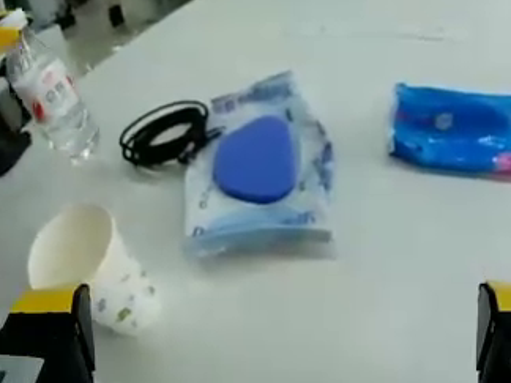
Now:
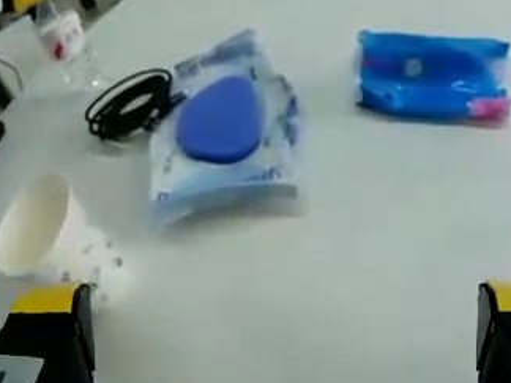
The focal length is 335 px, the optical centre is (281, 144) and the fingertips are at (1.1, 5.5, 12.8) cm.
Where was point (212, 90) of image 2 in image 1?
[248, 129]
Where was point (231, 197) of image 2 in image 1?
[268, 238]
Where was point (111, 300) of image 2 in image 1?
[140, 326]
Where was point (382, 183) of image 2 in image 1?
[410, 232]
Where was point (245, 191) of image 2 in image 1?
[281, 233]
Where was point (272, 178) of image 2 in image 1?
[306, 223]
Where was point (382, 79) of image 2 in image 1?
[414, 131]
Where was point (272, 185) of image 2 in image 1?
[307, 229]
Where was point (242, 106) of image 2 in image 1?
[277, 147]
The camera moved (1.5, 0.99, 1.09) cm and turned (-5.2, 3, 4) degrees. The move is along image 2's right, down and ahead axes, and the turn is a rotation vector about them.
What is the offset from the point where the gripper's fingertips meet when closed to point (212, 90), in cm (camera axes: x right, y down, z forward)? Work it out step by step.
Same point in image 1: (248, 129)
Lens distortion: too large to triangulate
Estimated depth ≈ 31.4 cm
Right of the camera ≈ -6.7 cm
Down from the camera ≈ -5.1 cm
Offset = (right, down, depth) - fingertips = (-6.7, -5.1, 31.4) - (1.1, 5.5, 12.8) = (-7.8, -10.6, 18.6) cm
Would closing now pinch that exact spot? no
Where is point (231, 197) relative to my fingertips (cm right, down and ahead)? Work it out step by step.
Same point in image 1: (268, 238)
Lens distortion: small
With the camera's turn undone = (268, 238) rotated by (5.2, -3, -4) degrees = (256, 207)
Disparity in x = 256 - 231 = 25 px
Pixels from centre = 256 - 281 = -25 px
Depth = (focal length * move right - pixels from centre * move ahead) / disparity = (335 * 1.5 - (-25) * 1.09) / 25 = (502.5 - (-27.25)) / 25 = 529.75 / 25 = 21.2 cm
Right of the camera = (x - centre x) * depth / focal length = (231 - 281) * 21.2 / 335 = -3.2 cm
Down from the camera = (y - centre y) * depth / focal length = (197 - 144) * 21.2 / 335 = 3.4 cm
Offset = (right, down, depth) - fingertips = (-3.2, 3.4, 21.2) - (1.1, 5.5, 12.8) = (-4.3, -2.1, 8.4) cm
Would closing now pinch that exact spot? no
